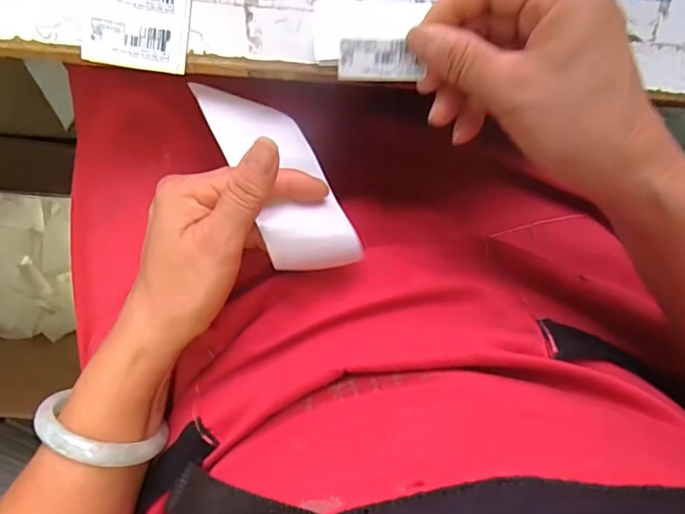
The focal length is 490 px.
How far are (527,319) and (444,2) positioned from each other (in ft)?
0.550

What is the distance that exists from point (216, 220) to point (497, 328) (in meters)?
0.157

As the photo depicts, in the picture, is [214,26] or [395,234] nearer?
[214,26]

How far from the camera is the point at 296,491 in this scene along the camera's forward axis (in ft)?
0.696

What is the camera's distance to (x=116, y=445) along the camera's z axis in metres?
0.256

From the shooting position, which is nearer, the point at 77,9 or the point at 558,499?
the point at 558,499

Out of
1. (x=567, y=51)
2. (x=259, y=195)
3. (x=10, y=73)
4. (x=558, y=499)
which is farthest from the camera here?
(x=10, y=73)

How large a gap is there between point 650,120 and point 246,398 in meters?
0.234

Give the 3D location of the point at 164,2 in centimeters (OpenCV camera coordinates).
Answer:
(-9.8, -14.1, 26.9)

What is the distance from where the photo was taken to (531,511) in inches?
6.11

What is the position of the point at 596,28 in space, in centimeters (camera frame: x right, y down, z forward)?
(10.5, -9.4, 20.1)

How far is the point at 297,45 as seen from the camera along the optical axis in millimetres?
286

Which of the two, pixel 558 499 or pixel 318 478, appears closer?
pixel 558 499

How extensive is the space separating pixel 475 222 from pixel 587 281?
92 mm

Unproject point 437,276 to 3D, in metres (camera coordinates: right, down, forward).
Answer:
(0.058, 0.012, 0.298)

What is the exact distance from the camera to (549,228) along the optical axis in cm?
35.2

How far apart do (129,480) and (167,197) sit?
0.530 feet

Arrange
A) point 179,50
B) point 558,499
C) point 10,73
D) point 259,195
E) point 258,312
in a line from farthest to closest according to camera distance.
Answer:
point 10,73 → point 258,312 → point 179,50 → point 259,195 → point 558,499

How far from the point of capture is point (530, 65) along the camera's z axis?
0.211 metres

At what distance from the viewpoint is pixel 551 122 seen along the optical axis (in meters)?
0.212

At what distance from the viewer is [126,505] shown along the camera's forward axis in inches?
10.91

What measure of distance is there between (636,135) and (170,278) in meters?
0.222

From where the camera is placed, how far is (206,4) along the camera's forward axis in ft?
0.911
